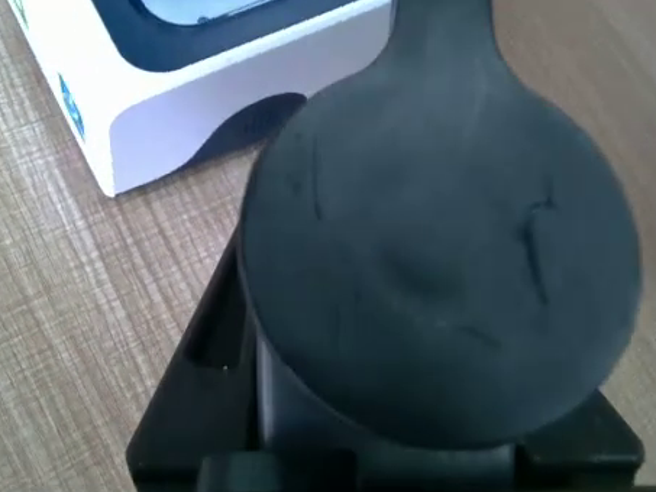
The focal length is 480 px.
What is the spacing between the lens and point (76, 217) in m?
0.158

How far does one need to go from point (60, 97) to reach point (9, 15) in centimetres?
4.9

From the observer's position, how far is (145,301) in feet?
0.514

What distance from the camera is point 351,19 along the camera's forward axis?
153 millimetres

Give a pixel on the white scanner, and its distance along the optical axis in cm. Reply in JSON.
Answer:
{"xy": [206, 75], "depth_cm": 12.9}

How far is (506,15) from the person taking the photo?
216 millimetres

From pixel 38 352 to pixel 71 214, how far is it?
0.153 ft

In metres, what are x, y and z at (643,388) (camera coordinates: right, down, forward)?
(0.121, 0.055, 0.186)

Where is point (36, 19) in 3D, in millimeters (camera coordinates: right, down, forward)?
(-89, -69, 140)

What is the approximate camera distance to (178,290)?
16.1cm

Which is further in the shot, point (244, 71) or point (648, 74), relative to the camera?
point (648, 74)

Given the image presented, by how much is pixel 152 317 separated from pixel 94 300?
20 millimetres

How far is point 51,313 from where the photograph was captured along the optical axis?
0.485 ft

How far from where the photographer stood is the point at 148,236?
163 millimetres

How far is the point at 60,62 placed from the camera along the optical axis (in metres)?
0.134

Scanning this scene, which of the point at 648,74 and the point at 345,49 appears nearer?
the point at 345,49

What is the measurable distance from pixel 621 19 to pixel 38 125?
260 millimetres
